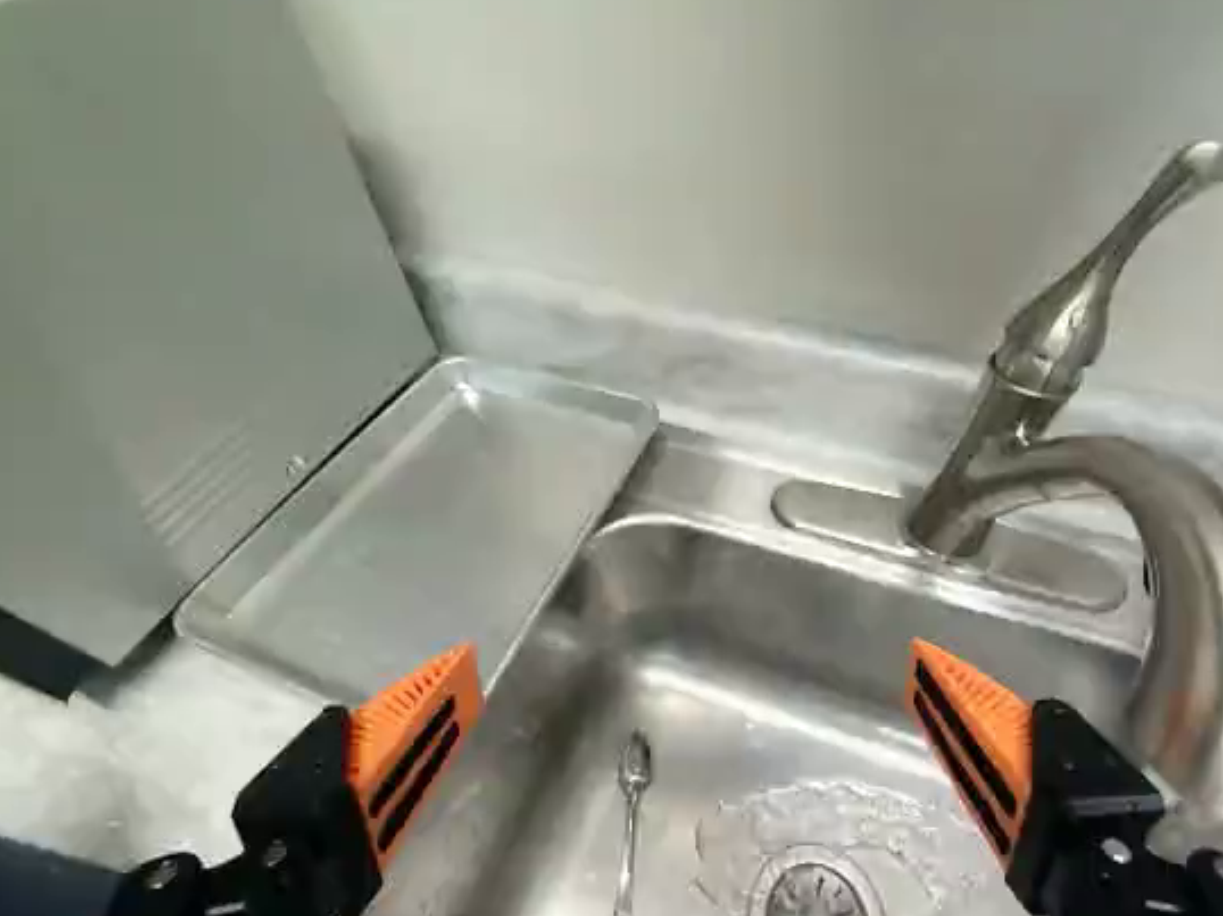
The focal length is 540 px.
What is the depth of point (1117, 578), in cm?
38.3
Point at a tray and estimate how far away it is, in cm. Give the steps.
Location: (428, 542)
Edges: (308, 687), (515, 371)
Size in pixels = √((515 - 308)² + (687 - 371)²) = 378 px
True size ≈ 31.4 cm
Distance = focal length × true size / size in pixels = 540 × 31.4 / 378 = 44.9 cm
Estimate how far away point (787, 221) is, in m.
0.38
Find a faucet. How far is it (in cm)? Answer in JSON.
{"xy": [1221, 719], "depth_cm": 15.3}
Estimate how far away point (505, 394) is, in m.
0.52
